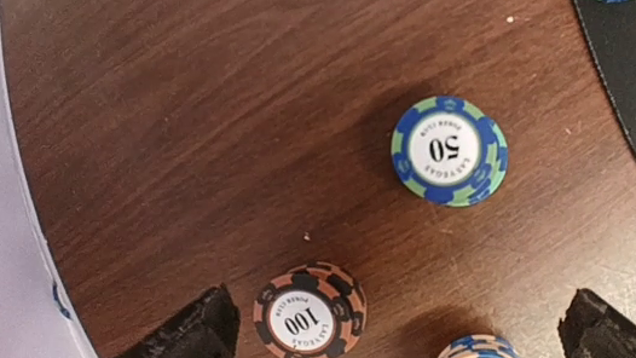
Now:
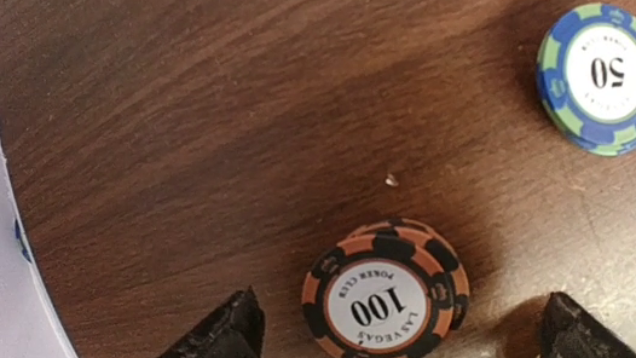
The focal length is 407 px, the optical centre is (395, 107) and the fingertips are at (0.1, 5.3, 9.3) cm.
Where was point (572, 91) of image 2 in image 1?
[415, 166]
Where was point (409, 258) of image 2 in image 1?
[315, 288]
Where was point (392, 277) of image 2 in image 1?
[307, 301]
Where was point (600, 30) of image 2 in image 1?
[436, 118]
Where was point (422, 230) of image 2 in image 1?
[327, 269]
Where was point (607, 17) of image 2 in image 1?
[442, 106]
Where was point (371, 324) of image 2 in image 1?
[299, 333]
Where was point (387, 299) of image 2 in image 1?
[307, 316]
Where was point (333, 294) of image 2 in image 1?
[272, 314]
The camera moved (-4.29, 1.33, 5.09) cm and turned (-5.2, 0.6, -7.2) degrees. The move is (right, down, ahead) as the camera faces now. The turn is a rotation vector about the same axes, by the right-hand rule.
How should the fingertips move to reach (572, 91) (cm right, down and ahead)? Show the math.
Same point in image 1: (415, 166)
Lens distortion: small
Corrected for the turn = (415, 166) rotated by (5.2, -0.6, 7.2) degrees = (405, 131)
Parallax in x = 405 - 572 = -167 px
Pixels from centre = 405 - 395 = 10 px
Depth = (focal length * move right - pixels from centre * move ahead) / parallax = (407 * (-4.29) - 10 * 5.09) / (-167) = (-1746.03 - 50.9) / (-167) = -1796.93 / (-167) = 10.8 cm
Right of the camera ≈ 5.0 cm
Down from the camera ≈ -0.5 cm
From the fingertips = (right, down, depth) - fingertips = (5.0, -0.5, 10.8) - (0.1, 5.3, 9.3) = (4.9, -5.8, 1.5) cm
Between the fingers? no
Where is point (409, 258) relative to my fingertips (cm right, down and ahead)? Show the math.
Same point in image 1: (315, 288)
Lens distortion: too large to triangulate
Depth ≈ 9.8 cm
Right of the camera ≈ 0.4 cm
Down from the camera ≈ 3.8 cm
From the fingertips = (right, down, depth) - fingertips = (0.4, 3.8, 9.8) - (0.1, 5.3, 9.3) = (0.3, -1.5, 0.5) cm
Between the fingers? maybe
